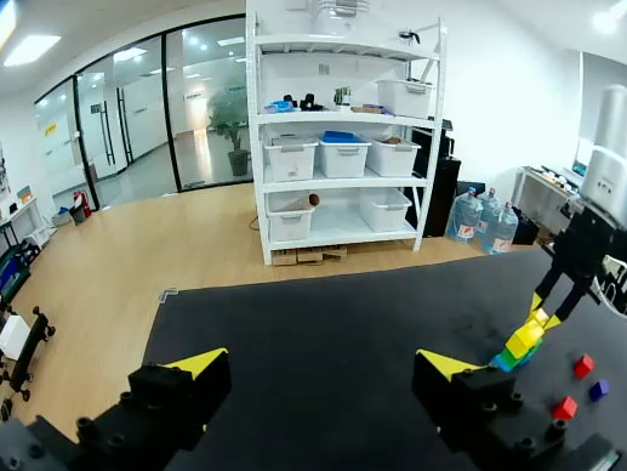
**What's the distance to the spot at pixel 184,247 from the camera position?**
Depth: 6.1 feet.

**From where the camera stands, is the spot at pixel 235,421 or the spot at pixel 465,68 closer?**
The spot at pixel 235,421 is nearer the lens.

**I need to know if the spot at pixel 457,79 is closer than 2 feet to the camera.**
nope

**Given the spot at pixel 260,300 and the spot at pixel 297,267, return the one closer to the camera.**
The spot at pixel 260,300 is the nearer one.

